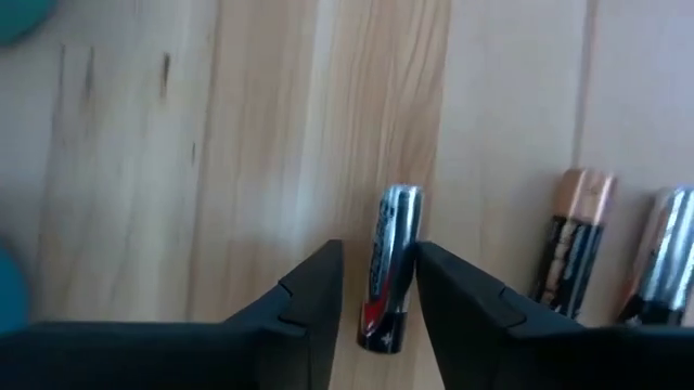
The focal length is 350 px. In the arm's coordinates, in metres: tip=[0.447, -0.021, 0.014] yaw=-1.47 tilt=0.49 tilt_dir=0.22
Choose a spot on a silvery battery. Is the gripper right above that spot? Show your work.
Silvery battery: pixel (387, 263)
Spot straight below the gripper: (382, 259)
Offset right in the image: about 0.002 m
Offset up in the image: about -0.001 m
Image right, in the arm's axes = (cos(yaw), sin(yaw)) = (cos(-1.47), sin(-1.47)) = (0.101, -0.995)
Image up, in the arm's axes = (-sin(yaw), cos(yaw)) = (0.995, 0.101)
Move = offset right * image right + offset up * image up = 0.002 * (0.101, -0.995) + (-0.001) * (0.995, 0.101) = (-0.001, -0.002) m
Target = tip + move = (0.447, -0.021) + (-0.001, -0.002) = (0.446, -0.023) m
Distance to move = sqrt((-0.001)^2 + (-0.002)^2) = 0.002 m
Lined up (within 0.02 m)? 0.002 < 0.02, so yes
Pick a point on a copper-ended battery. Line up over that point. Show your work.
Copper-ended battery: pixel (574, 251)
Spot straight below the gripper: (382, 259)
Offset right in the image: about 0.055 m
Offset up in the image: about 0.001 m
Image right, in the arm's axes = (cos(yaw), sin(yaw)) = (cos(-1.47), sin(-1.47)) = (0.101, -0.995)
Image up, in the arm's axes = (-sin(yaw), cos(yaw)) = (0.995, 0.101)
Move = offset right * image right + offset up * image up = 0.055 * (0.101, -0.995) + 0.001 * (0.995, 0.101) = (0.007, -0.055) m
Target = tip + move = (0.447, -0.021) + (0.007, -0.055) = (0.454, -0.076) m
Distance to move = sqrt(0.007^2 + (-0.055)^2) = 0.055 m
Lined up before the move (within 0.02 m)? 0.055 >= 0.02, so no
